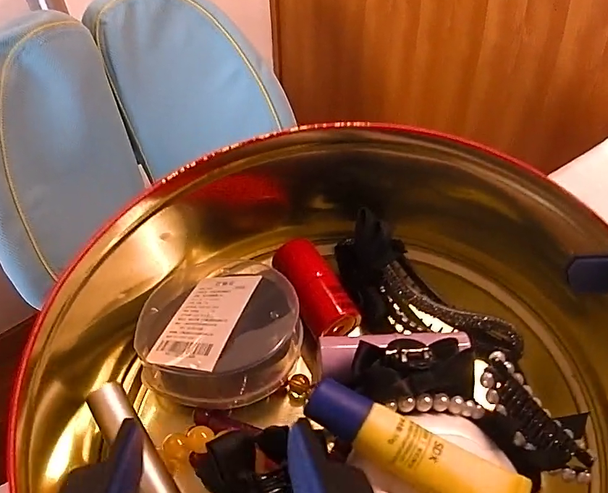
> From the camera, how far is the label at (219, 341)? Reply in plain English.
The label at (219, 341) appears at a camera distance of 0.180 metres.
> Can you tell how far point (575, 404) is from the camera? Reply in plain English.
The camera's distance to point (575, 404) comes out to 0.204 metres.
> Camera distance of the red cylinder at (317, 283)? Reply in plain English.
The depth of the red cylinder at (317, 283) is 0.218 metres.
